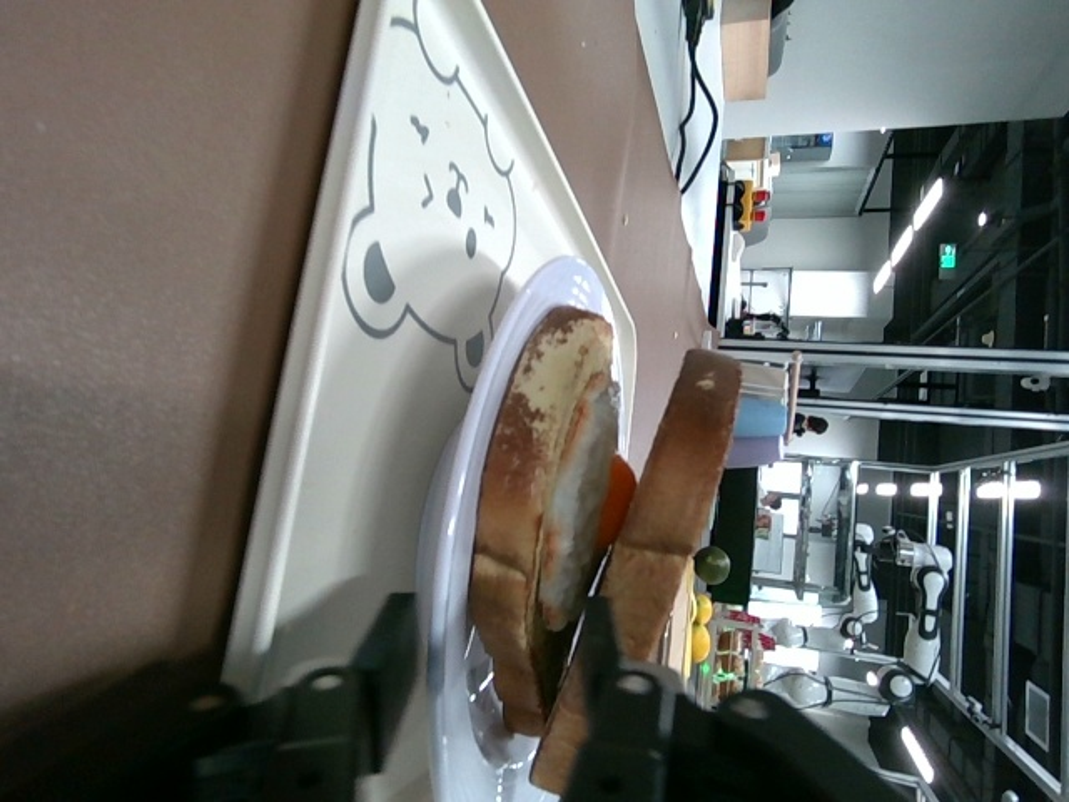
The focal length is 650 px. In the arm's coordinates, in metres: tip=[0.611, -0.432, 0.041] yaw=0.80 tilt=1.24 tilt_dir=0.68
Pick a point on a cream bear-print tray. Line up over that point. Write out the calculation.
Cream bear-print tray: at (446, 201)
Spot straight below the gripper: (461, 646)
Offset right in the image ≈ 0.068 m (measured in the arm's xy plane; from this camera angle, the point appears left of the landing spot)
Offset up in the image ≈ 0.119 m
Image right, in the arm's axes = (cos(yaw), sin(yaw)) = (cos(0.80), sin(0.80)) = (0.697, 0.717)
Image up, in the arm's axes = (-sin(yaw), cos(yaw)) = (-0.717, 0.697)
Move = offset right * image right + offset up * image up = 0.068 * (0.697, 0.717) + 0.119 * (-0.717, 0.697) = (-0.038, 0.132) m
Target = tip + move = (0.611, -0.432) + (-0.038, 0.132) = (0.573, -0.300) m
Length of the move = sqrt((-0.038)^2 + 0.132^2) = 0.137 m
Lined up before moving (within 0.02 m)? 0.137 >= 0.02, so no
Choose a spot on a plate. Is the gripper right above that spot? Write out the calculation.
Plate: at (480, 761)
Spot straight below the gripper: (461, 646)
Offset right in the image ≈ 0.009 m
Offset up in the image ≈ -0.040 m
Image right, in the arm's axes = (cos(yaw), sin(yaw)) = (cos(0.80), sin(0.80)) = (0.697, 0.717)
Image up, in the arm's axes = (-sin(yaw), cos(yaw)) = (-0.717, 0.697)
Move = offset right * image right + offset up * image up = 0.009 * (0.697, 0.717) + (-0.040) * (-0.717, 0.697) = (0.035, -0.021) m
Target = tip + move = (0.611, -0.432) + (0.035, -0.021) = (0.646, -0.453) m
Length of the move = sqrt(0.035^2 + (-0.021)^2) = 0.041 m
Lined up (within 0.02 m)? 0.041 >= 0.02, so no
